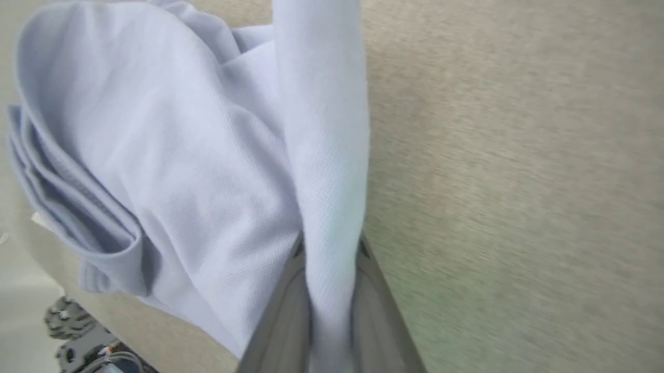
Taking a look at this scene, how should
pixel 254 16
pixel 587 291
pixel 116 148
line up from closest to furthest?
pixel 587 291
pixel 116 148
pixel 254 16

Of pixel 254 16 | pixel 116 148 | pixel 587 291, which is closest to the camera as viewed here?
pixel 587 291

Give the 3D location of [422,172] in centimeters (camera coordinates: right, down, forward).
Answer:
(4.7, -0.7, 13.4)

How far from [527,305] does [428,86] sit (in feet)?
0.39

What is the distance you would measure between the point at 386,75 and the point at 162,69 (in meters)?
0.13

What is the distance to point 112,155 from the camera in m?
0.14

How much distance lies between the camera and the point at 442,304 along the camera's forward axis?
0.406 ft

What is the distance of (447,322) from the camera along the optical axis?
0.401 ft

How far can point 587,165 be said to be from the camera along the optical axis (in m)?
0.12

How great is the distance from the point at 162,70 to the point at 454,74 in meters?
0.17

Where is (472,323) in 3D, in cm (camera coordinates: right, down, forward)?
(6.7, 6.5, 12.0)

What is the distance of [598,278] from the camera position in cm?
11.0

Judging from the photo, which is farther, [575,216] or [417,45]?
[417,45]

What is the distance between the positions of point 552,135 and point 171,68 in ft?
0.68

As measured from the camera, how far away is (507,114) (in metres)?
0.13

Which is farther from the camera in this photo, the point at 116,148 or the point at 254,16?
the point at 254,16

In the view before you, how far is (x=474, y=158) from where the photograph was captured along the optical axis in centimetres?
13.0

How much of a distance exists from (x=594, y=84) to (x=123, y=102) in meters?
0.26

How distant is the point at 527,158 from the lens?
0.12 metres

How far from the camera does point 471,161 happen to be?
0.13 meters

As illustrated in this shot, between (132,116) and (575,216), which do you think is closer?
(575,216)

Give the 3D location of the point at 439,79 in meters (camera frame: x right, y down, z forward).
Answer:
(0.061, -0.060, 0.142)

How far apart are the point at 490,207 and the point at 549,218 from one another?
2.6cm
